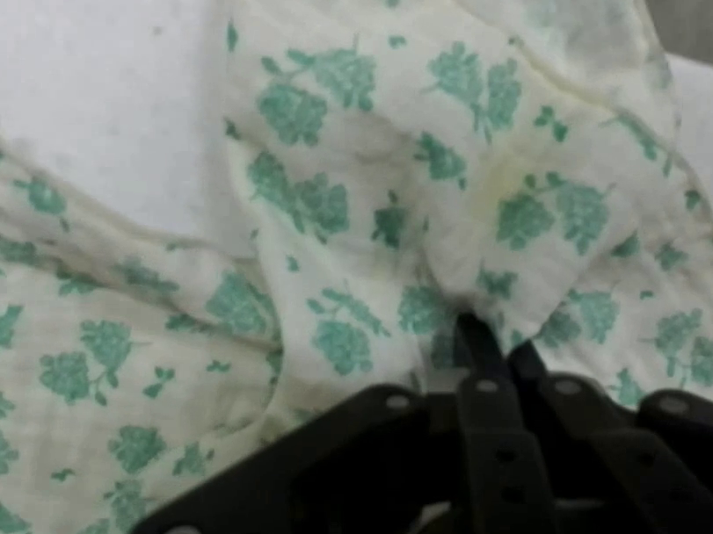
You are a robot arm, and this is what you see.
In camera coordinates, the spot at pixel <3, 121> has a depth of 15 centimeters.
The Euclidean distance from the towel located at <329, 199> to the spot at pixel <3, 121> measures 8 centimeters.
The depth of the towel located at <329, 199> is 16 centimeters.
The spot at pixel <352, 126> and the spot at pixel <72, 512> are 13 centimeters apart.
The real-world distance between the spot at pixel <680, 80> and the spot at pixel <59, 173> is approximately 15 centimeters.
